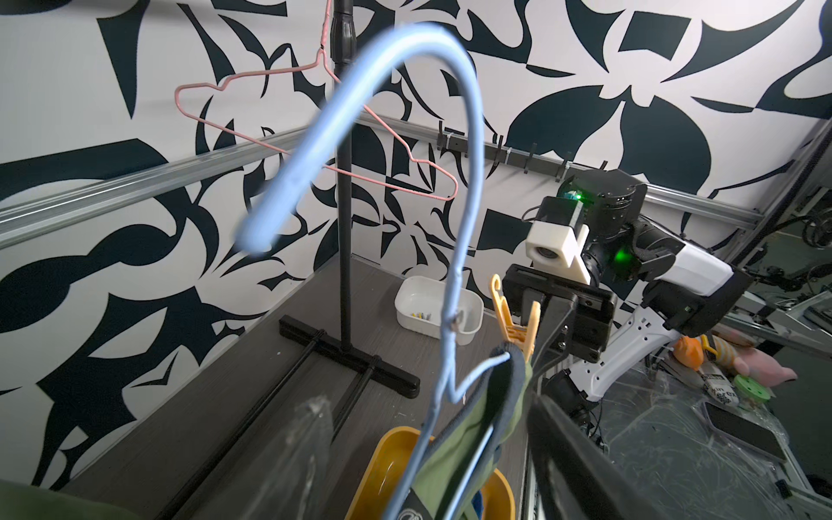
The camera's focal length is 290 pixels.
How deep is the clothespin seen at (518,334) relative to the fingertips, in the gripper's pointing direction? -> Something like 4.0 inches.
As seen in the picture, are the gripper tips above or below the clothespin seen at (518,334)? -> In the picture, the gripper tips are below the clothespin seen at (518,334).
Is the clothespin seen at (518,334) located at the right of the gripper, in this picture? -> yes
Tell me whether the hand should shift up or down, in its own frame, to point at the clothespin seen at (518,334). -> Shift down.
